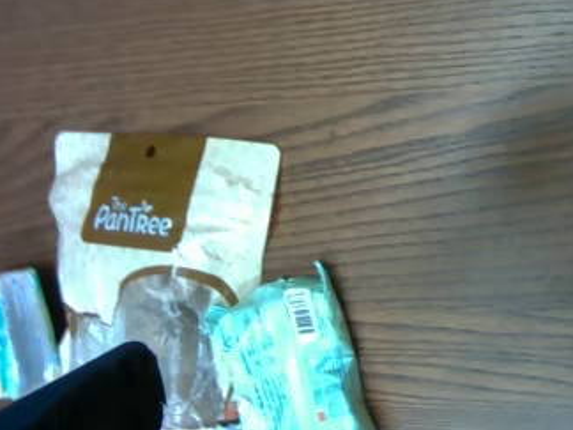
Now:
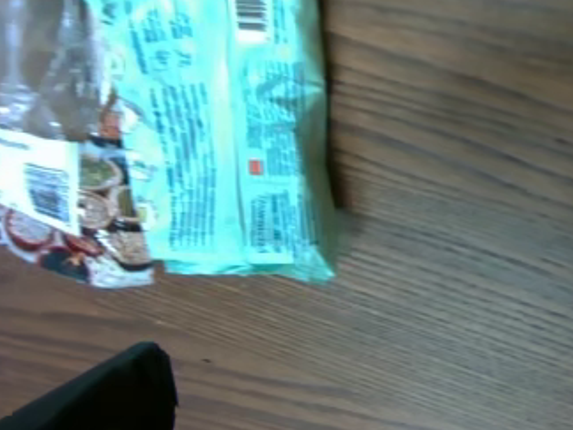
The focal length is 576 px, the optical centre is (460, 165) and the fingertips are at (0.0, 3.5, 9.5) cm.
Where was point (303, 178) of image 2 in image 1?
[352, 416]
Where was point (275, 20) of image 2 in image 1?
[318, 325]
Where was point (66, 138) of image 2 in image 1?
[205, 426]
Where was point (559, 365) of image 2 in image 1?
out of view
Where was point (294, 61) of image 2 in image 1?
[334, 346]
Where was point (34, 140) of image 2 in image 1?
out of view
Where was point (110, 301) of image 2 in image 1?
out of view
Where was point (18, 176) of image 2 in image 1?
out of view
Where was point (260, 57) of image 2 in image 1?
[314, 348]
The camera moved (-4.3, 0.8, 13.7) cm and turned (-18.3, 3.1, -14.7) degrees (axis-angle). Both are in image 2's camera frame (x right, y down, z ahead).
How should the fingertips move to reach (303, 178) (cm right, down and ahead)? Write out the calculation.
In image 1: (352, 416)
Lens distortion: small
Without the rotation = (352, 416) rotated by (18.3, -3.1, 14.7) degrees = (294, 185)
Parallax in x = 294 − 303 = -9 px, too small to triangulate
Estimated depth ≈ 19.2 cm
Right of the camera = (x − centre x) × depth ÷ focal length = (303 − 460) × 19.2 ÷ 576 = -5.2 cm
Down from the camera = (y − centre y) × depth ÷ focal length = (178 − 165) × 19.2 ÷ 576 = 0.4 cm
From the fingertips = (right, down, depth) − fingertips = (-5.2, 0.4, 19.2) − (0.0, 3.5, 9.5) = (-5.2, -3.1, 9.7) cm
Between the fingers? no
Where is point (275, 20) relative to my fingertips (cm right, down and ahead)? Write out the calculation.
In image 1: (318, 325)
Lens distortion: small
Without the rotation = (318, 325) rotated by (18.3, -3.1, 14.7) degrees = (276, 96)
Parallax in y = 96 − 20 = 76 px
Pixels from centre = 96 − 165 = -69 px
Depth = (focal length × move down − pixels from centre × move ahead) ÷ parallax = (576 × 0.8 − (-69) × 13.7) ÷ 76 = (460.8 − (-945.3)) ÷ 76 = 1406.1 ÷ 76 = 18.5 cm
Right of the camera = (x − centre x) × depth ÷ focal length = (275 − 460) × 18.5 ÷ 576 = -5.9 cm
Down from the camera = (y − centre y) × depth ÷ focal length = (20 − 165) × 18.5 ÷ 576 = -4.7 cm
From the fingertips = (right, down, depth) − fingertips = (-5.9, -4.7, 18.5) − (0.0, 3.5, 9.5) = (-5.9, -8.2, 9.0) cm
Between the fingers? no
